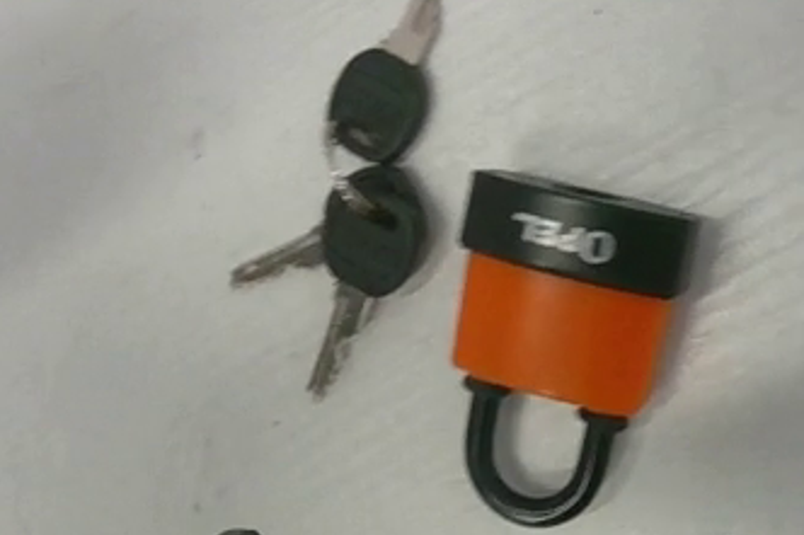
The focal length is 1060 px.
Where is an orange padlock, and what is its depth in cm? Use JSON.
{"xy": [582, 252], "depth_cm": 20.1}
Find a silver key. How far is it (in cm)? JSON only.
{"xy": [412, 39], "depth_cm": 23.0}
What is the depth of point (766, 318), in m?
0.216
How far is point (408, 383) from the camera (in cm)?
24.4
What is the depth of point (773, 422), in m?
0.219
